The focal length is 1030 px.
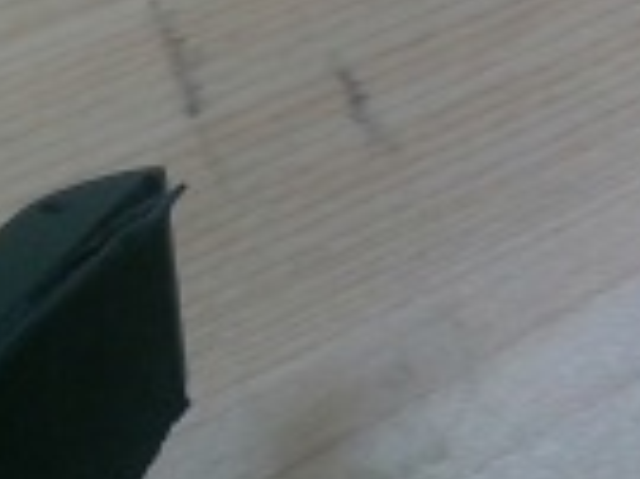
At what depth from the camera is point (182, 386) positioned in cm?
10.6

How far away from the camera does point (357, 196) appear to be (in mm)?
137

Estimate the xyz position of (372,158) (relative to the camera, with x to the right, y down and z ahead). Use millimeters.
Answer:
(7, -11, 139)

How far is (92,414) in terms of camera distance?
8.5 centimetres

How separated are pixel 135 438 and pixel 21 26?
0.090 metres

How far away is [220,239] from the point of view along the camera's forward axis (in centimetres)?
13.9

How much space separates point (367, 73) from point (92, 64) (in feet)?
0.134

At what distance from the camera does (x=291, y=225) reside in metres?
0.138

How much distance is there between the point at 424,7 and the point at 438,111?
0.060 feet

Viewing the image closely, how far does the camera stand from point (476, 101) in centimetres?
13.9

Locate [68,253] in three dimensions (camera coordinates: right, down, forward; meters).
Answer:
(-0.019, 0.001, 0.083)

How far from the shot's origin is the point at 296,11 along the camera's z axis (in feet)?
0.500

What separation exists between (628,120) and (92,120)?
75 mm

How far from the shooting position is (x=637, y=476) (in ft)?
0.376

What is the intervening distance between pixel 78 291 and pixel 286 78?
0.238 ft

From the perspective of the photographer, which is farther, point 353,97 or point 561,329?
point 353,97

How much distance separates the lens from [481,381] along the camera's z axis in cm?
12.3

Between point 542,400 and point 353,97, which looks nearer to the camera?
point 542,400

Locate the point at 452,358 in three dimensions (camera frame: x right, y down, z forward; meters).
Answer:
(0.016, 0.014, 0.125)
